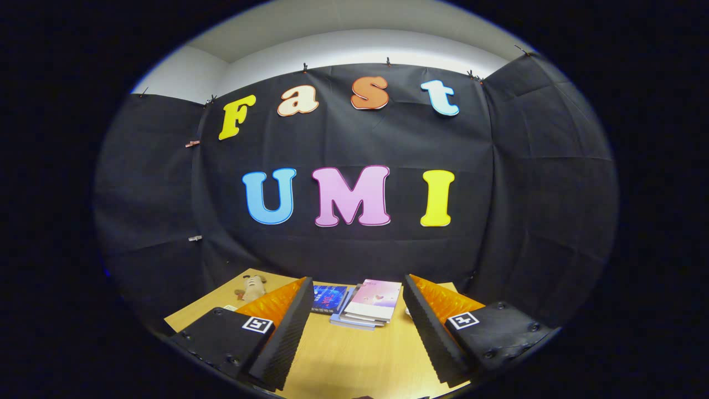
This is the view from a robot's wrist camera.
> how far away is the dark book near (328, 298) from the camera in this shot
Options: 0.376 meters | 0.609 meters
0.609 meters
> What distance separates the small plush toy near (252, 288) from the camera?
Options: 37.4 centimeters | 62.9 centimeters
62.9 centimeters
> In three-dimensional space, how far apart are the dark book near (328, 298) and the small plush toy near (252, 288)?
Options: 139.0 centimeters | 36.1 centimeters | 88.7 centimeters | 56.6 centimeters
36.1 centimeters
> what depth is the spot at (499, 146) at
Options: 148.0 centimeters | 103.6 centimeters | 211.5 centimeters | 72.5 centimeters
72.5 centimeters
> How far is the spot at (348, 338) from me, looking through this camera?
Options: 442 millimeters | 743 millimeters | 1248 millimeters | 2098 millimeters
442 millimeters
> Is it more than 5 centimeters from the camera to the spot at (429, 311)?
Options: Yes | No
Yes
